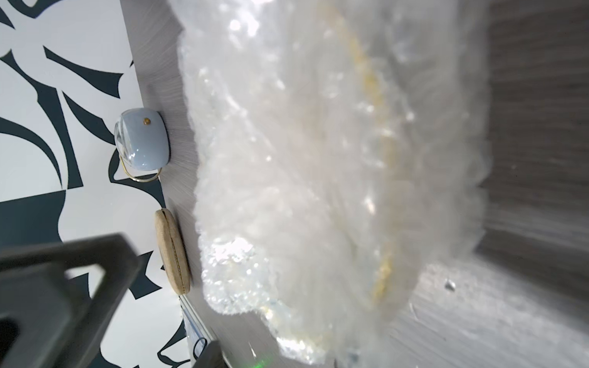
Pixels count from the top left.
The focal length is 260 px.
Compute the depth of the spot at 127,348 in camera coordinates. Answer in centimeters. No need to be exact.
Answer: 58 centimeters.
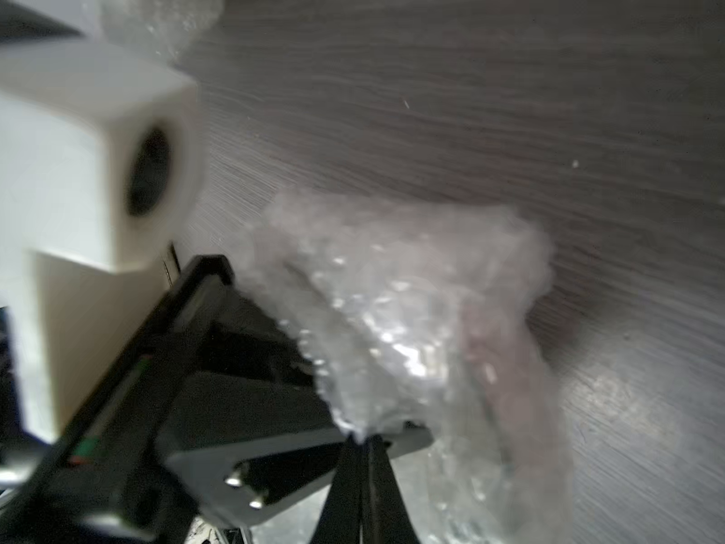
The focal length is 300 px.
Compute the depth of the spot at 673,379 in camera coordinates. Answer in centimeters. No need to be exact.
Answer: 9 centimeters.
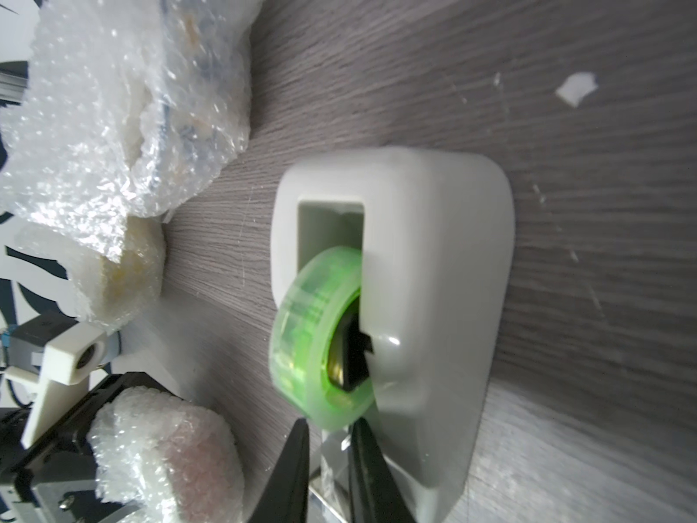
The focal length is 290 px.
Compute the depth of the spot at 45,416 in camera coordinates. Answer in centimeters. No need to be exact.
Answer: 20 centimeters.
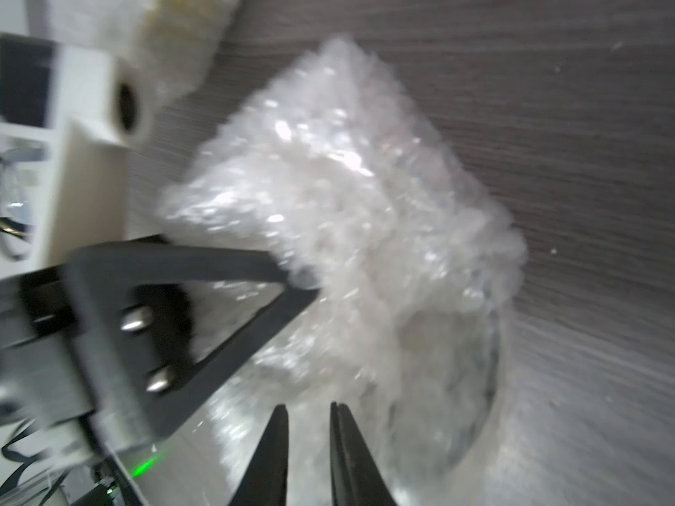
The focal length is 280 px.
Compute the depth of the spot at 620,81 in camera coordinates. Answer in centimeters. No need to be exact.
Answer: 10 centimeters.
